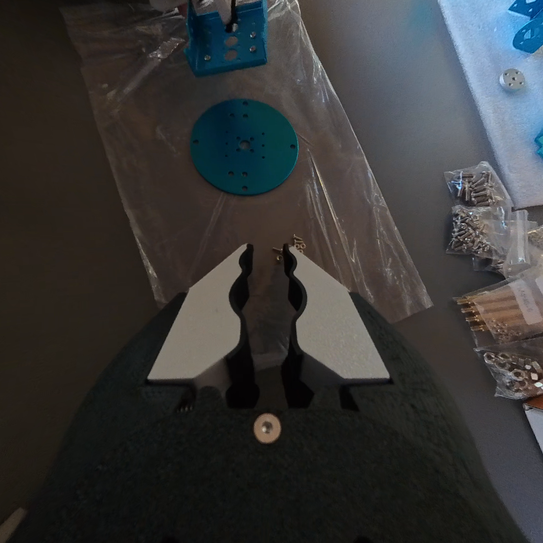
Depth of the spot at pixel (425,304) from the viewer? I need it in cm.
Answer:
16.1
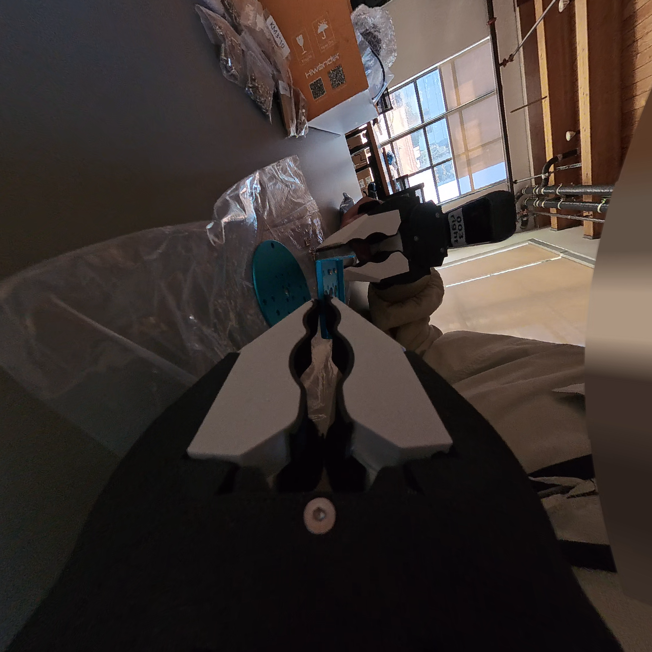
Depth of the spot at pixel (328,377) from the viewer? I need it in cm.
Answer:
24.3
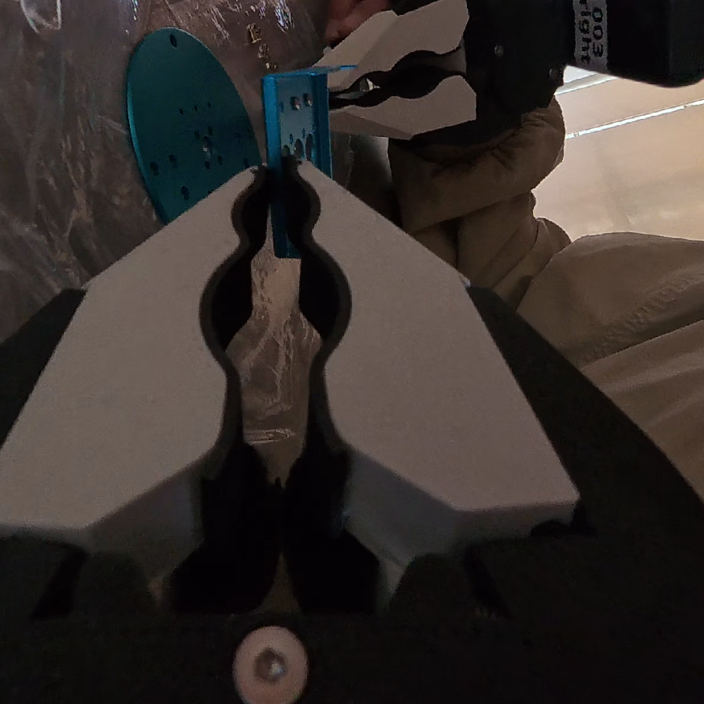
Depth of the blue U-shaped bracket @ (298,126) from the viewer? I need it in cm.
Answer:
15.1
